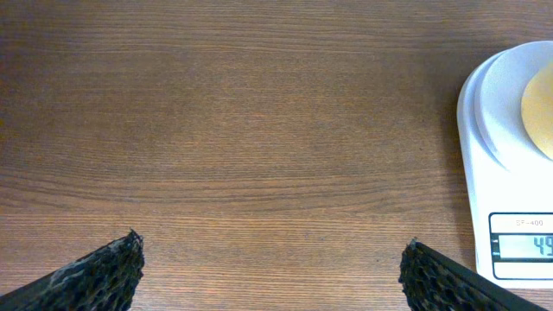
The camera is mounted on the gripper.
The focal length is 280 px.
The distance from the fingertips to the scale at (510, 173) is 10.0 inches.
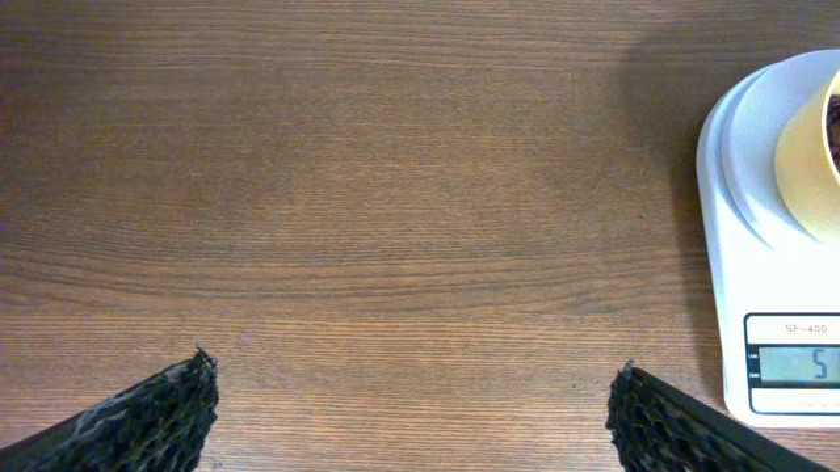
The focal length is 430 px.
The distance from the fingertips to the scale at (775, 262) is 9.9 inches.
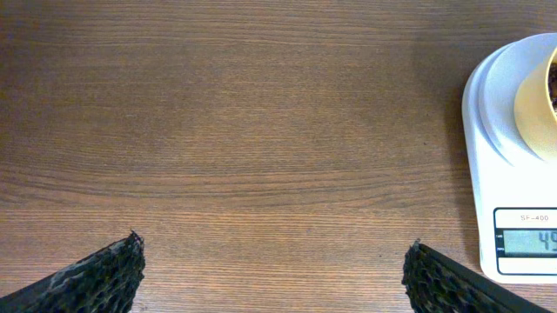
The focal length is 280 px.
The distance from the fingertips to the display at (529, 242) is 10.1 inches.
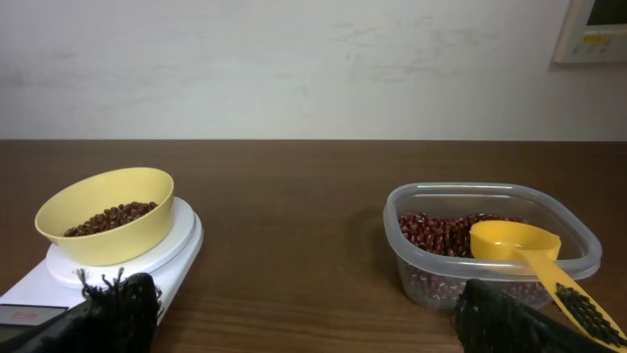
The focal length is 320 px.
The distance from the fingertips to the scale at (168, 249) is 10.3 inches.
